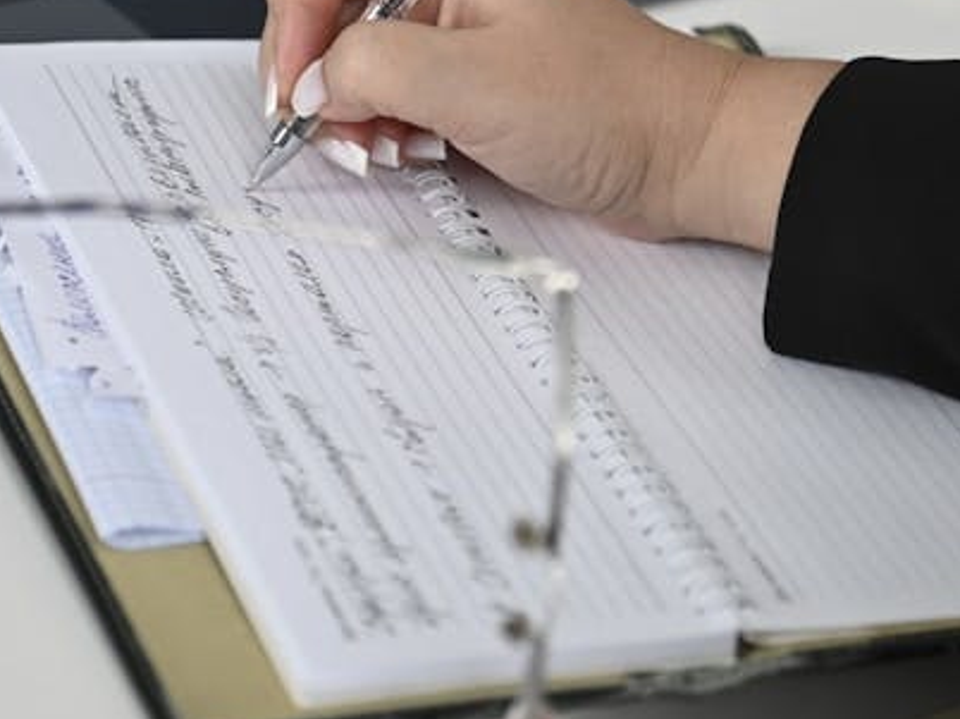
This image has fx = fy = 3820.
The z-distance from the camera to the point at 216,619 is 0.772 m.
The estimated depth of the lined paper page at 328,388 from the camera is 0.822 m.
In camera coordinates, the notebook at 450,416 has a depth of 0.823 m.
